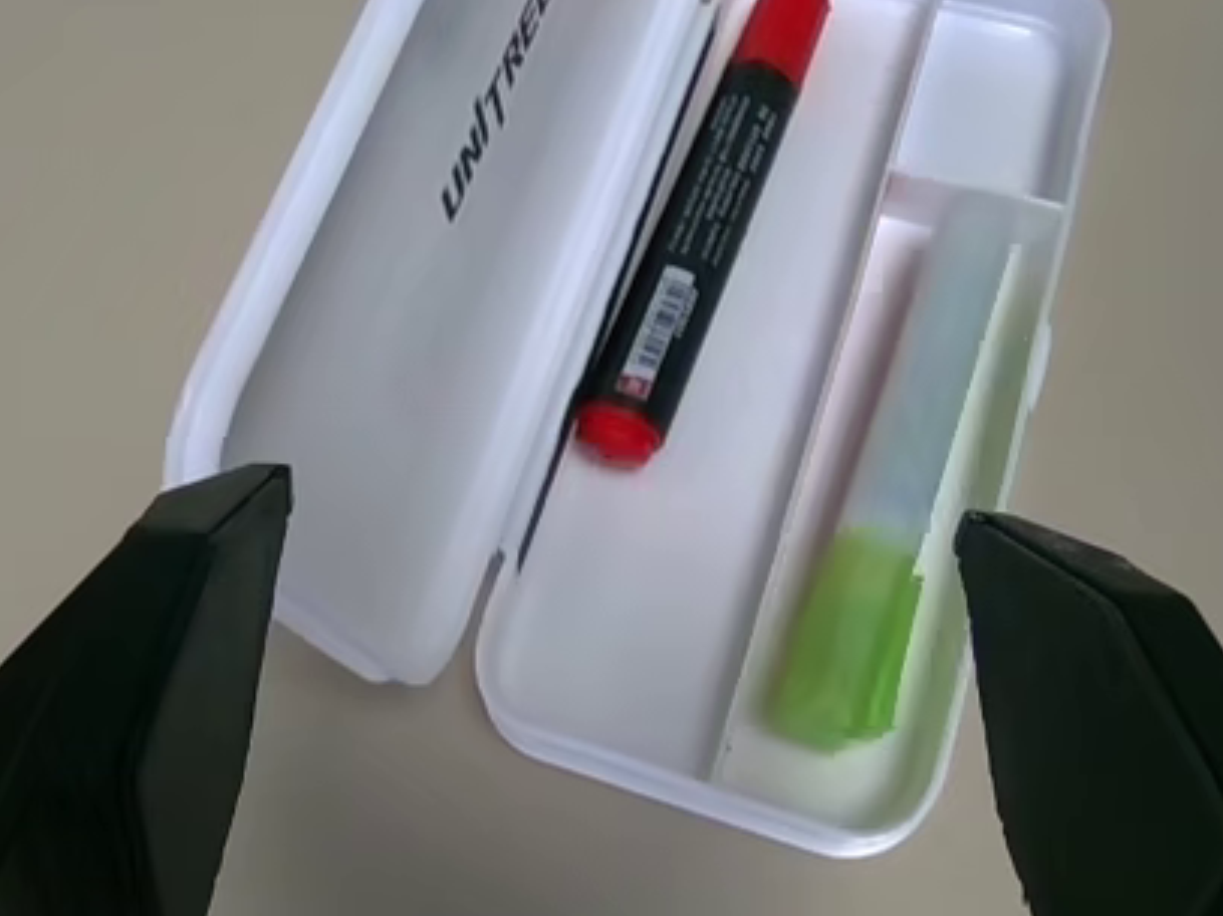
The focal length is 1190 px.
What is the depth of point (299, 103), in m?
0.278
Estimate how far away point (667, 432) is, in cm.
23.3
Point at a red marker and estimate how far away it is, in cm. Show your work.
Position in the image: (649, 357)
Edges: (669, 201), (744, 231)
Size in pixels = sqrt((744 - 669)^2 + (231 - 201)^2) = 81 px
Physical size ≈ 1.7 cm
Depth = focal length * physical size / size in pixels = 1190 * 1.7 / 81 = 25.0 cm
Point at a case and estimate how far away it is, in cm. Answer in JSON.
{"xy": [408, 326], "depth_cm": 19.0}
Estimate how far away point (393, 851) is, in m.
0.216
